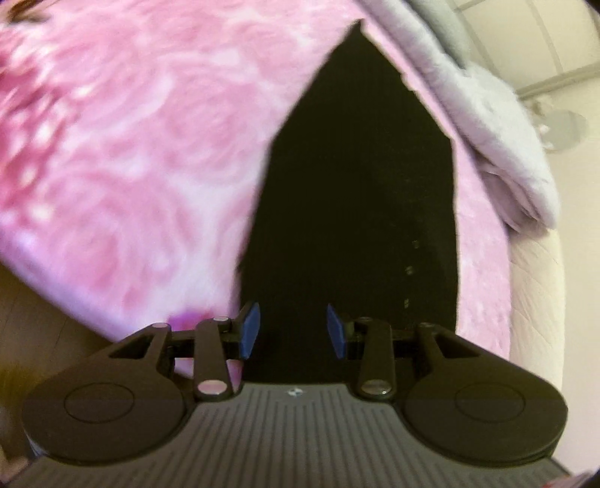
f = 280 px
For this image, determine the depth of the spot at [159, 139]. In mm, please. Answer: 190 mm
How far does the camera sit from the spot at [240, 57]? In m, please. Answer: 0.264 m
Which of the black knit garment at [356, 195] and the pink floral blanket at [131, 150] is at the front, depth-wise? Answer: the pink floral blanket
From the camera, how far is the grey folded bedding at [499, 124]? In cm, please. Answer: 73.4 cm
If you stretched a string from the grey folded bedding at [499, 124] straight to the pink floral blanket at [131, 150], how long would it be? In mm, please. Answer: 1074 mm
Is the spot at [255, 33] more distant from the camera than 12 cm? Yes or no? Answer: yes
